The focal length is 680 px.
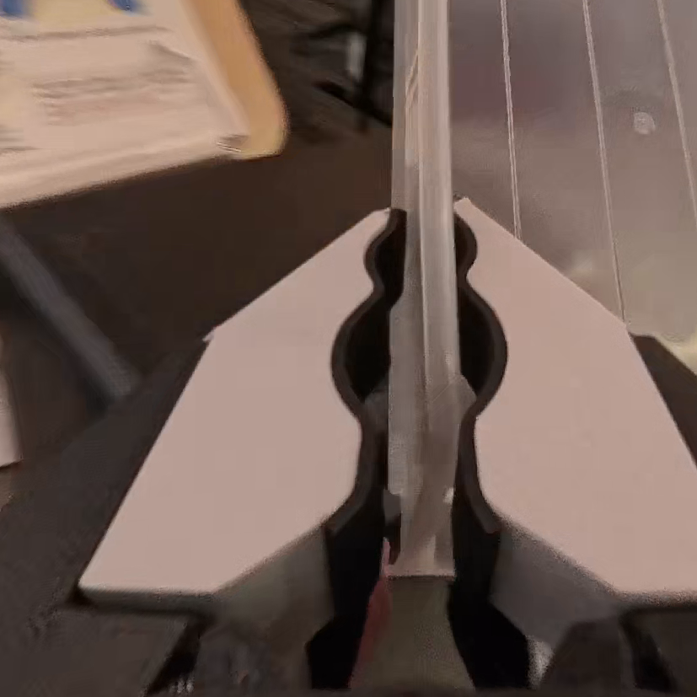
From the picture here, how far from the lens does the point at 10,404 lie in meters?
0.37

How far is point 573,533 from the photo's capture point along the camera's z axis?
69 mm

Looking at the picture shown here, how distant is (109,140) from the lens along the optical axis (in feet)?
1.49

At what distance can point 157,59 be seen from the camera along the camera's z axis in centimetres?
48.7

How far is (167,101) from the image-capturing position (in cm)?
48.5

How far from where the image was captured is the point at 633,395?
0.271ft
